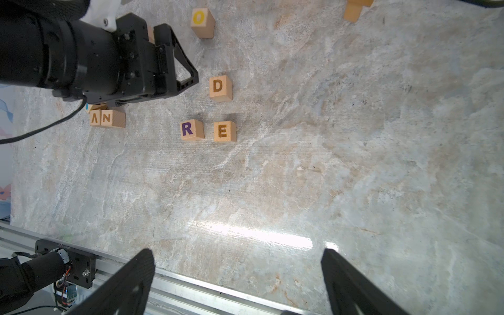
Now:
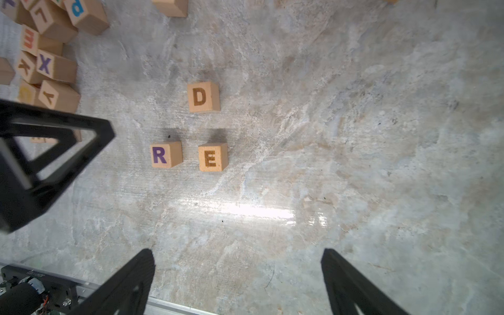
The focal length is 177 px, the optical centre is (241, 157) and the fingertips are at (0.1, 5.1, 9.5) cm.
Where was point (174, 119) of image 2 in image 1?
[197, 107]
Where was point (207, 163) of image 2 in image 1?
[220, 134]
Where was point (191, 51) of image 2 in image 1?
[214, 59]
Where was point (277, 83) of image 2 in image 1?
[274, 79]
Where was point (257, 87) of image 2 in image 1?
[260, 82]
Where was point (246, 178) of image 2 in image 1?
[250, 152]
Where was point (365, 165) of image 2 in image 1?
[345, 138]
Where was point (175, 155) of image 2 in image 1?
[198, 129]
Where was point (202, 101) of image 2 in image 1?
[219, 88]
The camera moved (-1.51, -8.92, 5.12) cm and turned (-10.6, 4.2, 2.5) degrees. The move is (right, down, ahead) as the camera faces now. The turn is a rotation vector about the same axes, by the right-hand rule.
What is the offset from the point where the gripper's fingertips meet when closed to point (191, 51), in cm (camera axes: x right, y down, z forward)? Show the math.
Match in image 1: (214, 59)
Lens distortion: small, but non-square pixels can throw off triangulation
Estimated depth ≈ 22.6 cm
Right of the camera ≈ -6.3 cm
Down from the camera ≈ -12.7 cm
From the fingertips = (right, down, depth) - fingertips = (-6.3, -12.7, 22.6) - (0.1, 5.1, 9.5) = (-6.4, -17.8, 13.1) cm
Between the fingers? no
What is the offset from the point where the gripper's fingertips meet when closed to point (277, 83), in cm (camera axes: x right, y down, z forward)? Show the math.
Match in image 1: (274, 79)
Lens distortion: small
With the camera's turn undone = (274, 79) rotated by (10.6, -4.2, -2.5) degrees = (259, 36)
Parallax in y = 36 - 83 = -47 px
Pixels from centre = 36 - 157 = -121 px
Depth = (focal length × move down - pixels from centre × move ahead) / parallax = (177 × (-8.92) - (-121) × 5.12) / (-47) = (-1578.84 - (-619.52)) / (-47) = -959.32 / (-47) = 20.4 cm
Right of the camera ≈ 4.2 cm
Down from the camera ≈ -8.0 cm
From the fingertips = (right, down, depth) - fingertips = (4.2, -8.0, 20.4) - (0.1, 5.1, 9.5) = (4.1, -13.1, 10.9) cm
Between the fingers? no
